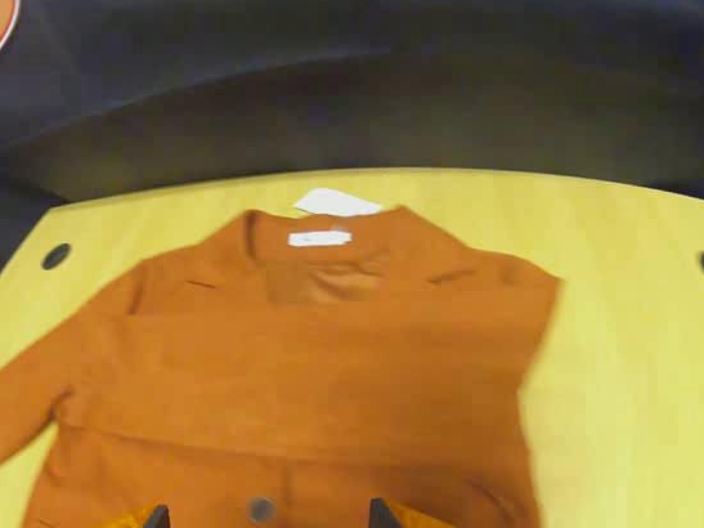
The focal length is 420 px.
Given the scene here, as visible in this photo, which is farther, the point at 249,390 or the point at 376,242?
the point at 376,242

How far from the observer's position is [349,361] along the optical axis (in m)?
0.31

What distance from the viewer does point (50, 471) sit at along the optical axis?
0.832ft

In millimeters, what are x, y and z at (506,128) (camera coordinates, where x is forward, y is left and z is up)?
(426, -179, 179)

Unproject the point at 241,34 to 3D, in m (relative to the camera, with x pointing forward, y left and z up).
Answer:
(0.327, 0.086, 0.253)

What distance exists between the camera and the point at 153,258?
17.86 inches

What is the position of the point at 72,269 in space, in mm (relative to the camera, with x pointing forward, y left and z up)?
(496, 394, 8)

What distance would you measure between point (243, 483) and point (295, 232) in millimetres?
296

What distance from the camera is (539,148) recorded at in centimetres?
44.7

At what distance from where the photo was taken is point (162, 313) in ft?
1.25

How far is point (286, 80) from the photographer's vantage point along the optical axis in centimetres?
38.4

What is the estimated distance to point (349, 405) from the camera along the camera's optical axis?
27.8cm

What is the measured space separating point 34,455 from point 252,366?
10.38 inches

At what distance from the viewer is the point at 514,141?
44.4 centimetres

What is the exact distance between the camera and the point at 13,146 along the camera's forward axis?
1.362 feet

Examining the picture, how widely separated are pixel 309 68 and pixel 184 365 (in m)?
0.34

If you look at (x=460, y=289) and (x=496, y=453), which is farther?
(x=460, y=289)

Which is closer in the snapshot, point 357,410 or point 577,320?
point 357,410

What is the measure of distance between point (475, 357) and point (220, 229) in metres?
0.31

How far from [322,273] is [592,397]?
0.907ft

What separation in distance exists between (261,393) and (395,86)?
35.2cm
